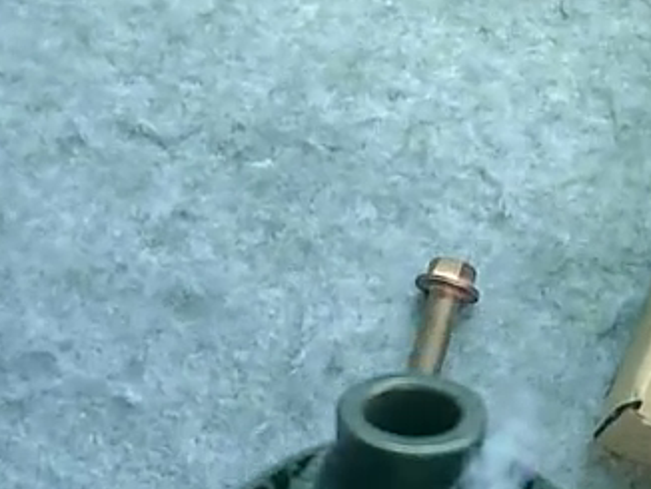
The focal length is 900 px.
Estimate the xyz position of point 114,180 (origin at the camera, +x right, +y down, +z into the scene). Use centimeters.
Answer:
(-6.9, -2.1, 31.3)

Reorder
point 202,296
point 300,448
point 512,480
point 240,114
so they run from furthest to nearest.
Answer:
point 240,114
point 202,296
point 300,448
point 512,480

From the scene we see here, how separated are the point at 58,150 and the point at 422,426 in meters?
0.23

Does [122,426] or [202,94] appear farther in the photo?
[202,94]

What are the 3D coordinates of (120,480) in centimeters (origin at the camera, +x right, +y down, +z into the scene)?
(-6.0, 6.9, 27.2)

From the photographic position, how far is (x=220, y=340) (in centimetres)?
28.7

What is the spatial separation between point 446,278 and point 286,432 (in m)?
0.07

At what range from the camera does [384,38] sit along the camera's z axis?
329 millimetres

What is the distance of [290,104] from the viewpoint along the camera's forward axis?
320 mm

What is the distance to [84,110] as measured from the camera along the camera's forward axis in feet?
1.06

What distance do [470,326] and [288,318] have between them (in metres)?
0.06

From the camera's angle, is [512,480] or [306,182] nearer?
[512,480]

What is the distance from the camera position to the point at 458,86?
31.9 cm

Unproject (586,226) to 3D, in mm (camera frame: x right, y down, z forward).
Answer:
(87, -6, 293)

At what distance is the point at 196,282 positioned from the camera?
0.970ft

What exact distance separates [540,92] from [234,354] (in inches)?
5.50

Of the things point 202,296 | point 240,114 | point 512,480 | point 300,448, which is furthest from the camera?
point 240,114

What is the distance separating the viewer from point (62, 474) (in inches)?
10.80

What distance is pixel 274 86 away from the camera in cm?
32.3

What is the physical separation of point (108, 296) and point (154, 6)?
111 millimetres

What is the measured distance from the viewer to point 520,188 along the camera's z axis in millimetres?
301

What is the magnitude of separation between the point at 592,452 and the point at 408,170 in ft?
0.37
